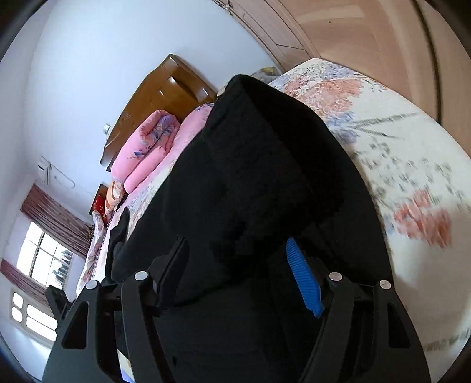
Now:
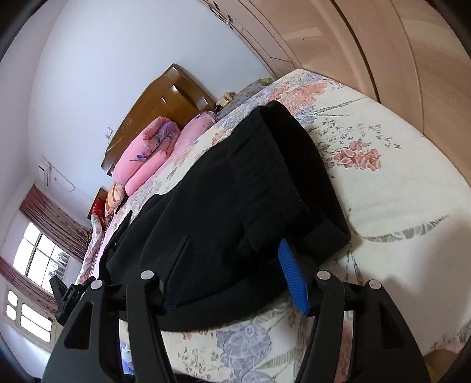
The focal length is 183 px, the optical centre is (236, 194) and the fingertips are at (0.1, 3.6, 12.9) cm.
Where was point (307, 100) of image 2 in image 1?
[338, 102]
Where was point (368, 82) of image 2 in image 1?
[429, 90]
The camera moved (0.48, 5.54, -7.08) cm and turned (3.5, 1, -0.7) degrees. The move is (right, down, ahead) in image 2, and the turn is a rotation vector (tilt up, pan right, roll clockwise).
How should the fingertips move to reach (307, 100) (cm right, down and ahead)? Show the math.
In image 1: (338, 102)
Lens distortion: too large to triangulate
Depth by eye ≈ 25.0 cm
Right of the camera ≈ 11.4 cm
Down from the camera ≈ -15.2 cm
From the fingertips = (right, down, depth) - fingertips = (11.4, -15.2, 25.0) - (0.1, 3.6, 12.9) = (11.3, -18.8, 12.1) cm
If I closed now, would that point be between the fingertips? no
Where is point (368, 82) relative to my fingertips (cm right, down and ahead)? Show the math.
In image 1: (429, 90)
Lens distortion: too large to triangulate
Depth by eye ≈ 14.2 cm
Right of the camera ≈ 15.8 cm
Down from the camera ≈ -13.3 cm
From the fingertips = (right, down, depth) - fingertips = (15.8, -13.3, 14.2) - (0.1, 3.6, 12.9) = (15.7, -16.9, 1.3) cm
If I closed now, would that point be between the fingertips? no
